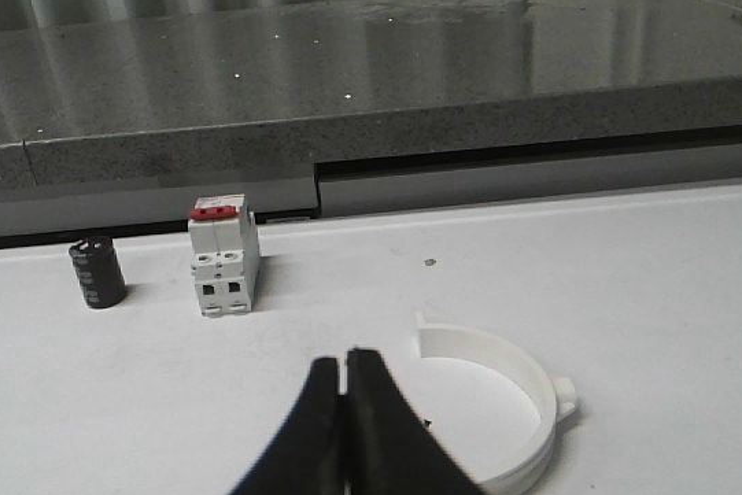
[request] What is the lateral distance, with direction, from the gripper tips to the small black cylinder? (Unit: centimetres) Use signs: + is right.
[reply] -17.8
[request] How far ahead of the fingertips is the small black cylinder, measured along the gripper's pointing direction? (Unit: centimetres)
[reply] 33.8
